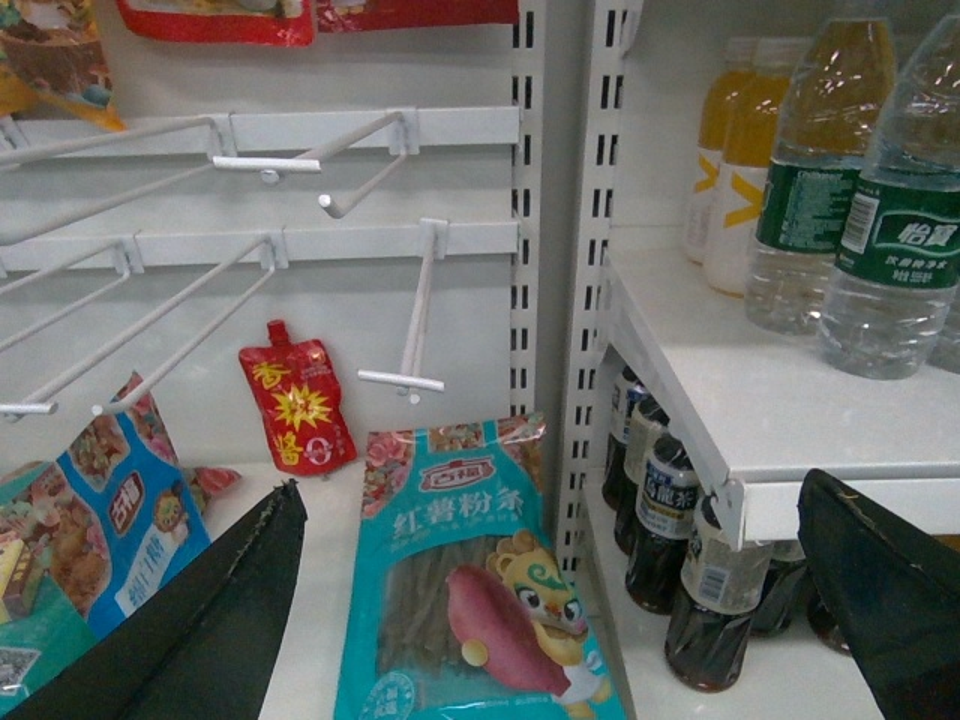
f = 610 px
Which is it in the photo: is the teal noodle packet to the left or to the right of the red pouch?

right

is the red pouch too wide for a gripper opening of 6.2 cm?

yes

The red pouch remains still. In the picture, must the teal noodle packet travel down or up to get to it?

up

